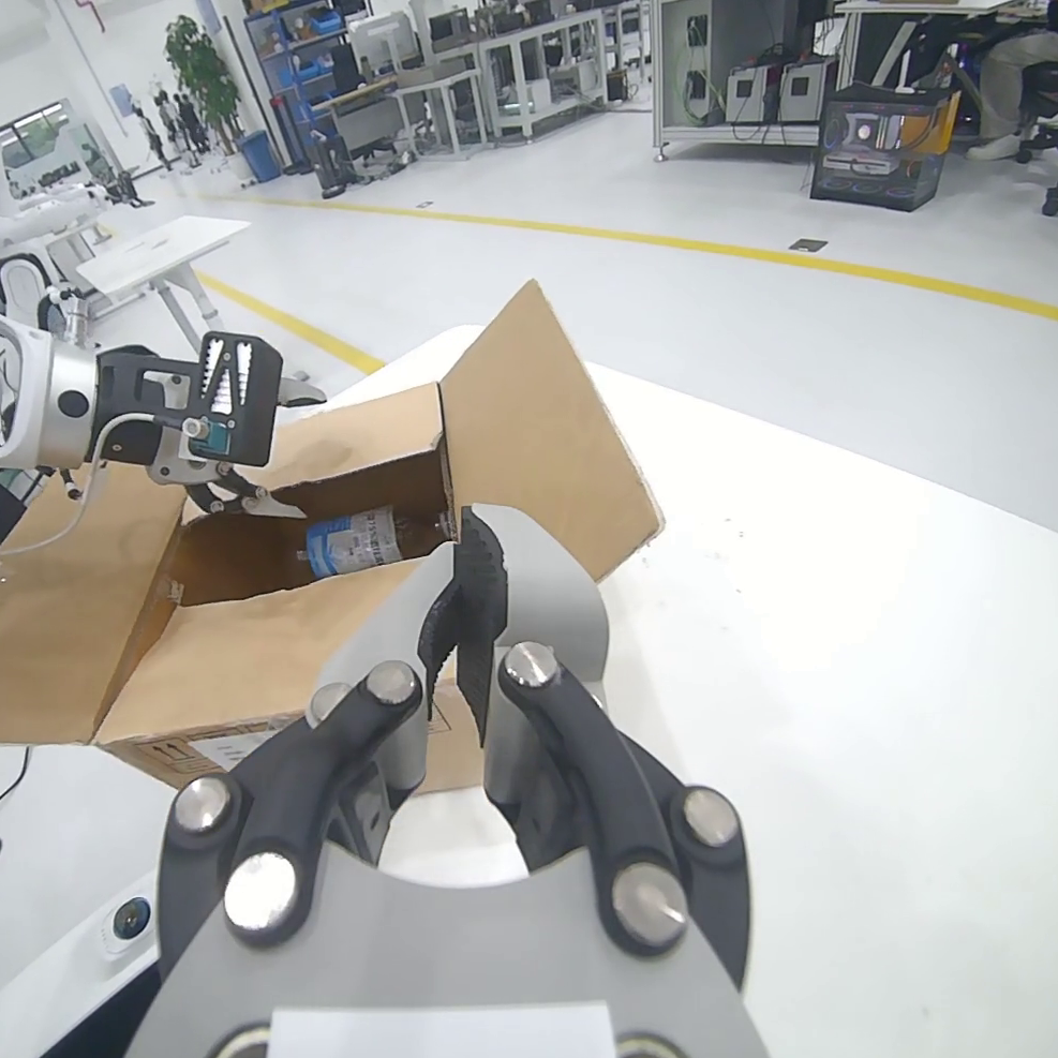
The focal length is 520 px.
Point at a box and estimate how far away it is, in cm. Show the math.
Pixel: (884, 143)
Opposite edges: (820, 136), (945, 153)
Size in pixels = sqrt((945 - 820)^2 + (153 - 136)^2) = 126 px
Actual size: about 52.1 cm
Distance = focal length * actual size / size in pixels = 520 * 52.1 / 126 = 215.0 cm
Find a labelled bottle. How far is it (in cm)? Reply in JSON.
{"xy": [364, 540], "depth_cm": 45.0}
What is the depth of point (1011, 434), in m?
1.183
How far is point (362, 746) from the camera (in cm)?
7.6
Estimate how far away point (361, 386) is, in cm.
84.9
